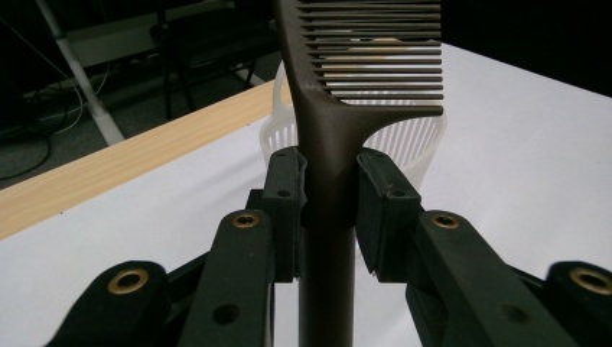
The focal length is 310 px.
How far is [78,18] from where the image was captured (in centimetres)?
140.6

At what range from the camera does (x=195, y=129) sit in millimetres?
398

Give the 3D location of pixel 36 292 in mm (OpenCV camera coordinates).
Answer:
(-191, 84, 220)

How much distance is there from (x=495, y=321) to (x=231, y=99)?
443mm

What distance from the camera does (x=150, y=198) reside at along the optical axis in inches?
11.33

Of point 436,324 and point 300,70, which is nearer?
point 436,324

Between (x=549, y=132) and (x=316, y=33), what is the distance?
0.39m

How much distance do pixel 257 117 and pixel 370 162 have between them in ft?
1.10

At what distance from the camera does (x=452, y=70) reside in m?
0.47

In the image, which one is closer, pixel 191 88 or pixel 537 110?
pixel 537 110

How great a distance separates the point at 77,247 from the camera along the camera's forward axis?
248mm

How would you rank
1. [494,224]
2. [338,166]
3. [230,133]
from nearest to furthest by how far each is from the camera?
[338,166] < [494,224] < [230,133]

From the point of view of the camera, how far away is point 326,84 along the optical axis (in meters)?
0.10

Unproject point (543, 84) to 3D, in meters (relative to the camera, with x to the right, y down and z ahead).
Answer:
(0.340, -0.128, 0.446)

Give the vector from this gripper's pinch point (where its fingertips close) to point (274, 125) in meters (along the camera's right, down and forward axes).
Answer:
(-0.032, -0.036, 0.106)

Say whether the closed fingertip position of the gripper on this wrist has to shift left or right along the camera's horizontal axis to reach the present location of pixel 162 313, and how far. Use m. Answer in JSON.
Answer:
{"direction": "left", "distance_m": 0.038}

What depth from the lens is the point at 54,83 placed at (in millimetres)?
1513

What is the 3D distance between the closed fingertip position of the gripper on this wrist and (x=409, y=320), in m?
0.15

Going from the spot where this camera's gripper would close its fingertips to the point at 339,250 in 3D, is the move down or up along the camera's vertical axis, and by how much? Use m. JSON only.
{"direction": "down", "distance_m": 0.023}

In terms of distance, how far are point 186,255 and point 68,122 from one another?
163.9cm

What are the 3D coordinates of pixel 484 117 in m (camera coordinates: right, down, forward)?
(0.220, -0.069, 0.385)

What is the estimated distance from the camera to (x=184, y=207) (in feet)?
0.92

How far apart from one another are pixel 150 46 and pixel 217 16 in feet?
1.40

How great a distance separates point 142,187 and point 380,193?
28.0 cm

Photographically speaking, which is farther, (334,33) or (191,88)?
(191,88)

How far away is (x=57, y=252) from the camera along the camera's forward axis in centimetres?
24.5

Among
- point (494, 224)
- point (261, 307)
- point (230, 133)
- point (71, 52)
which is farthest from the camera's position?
point (71, 52)
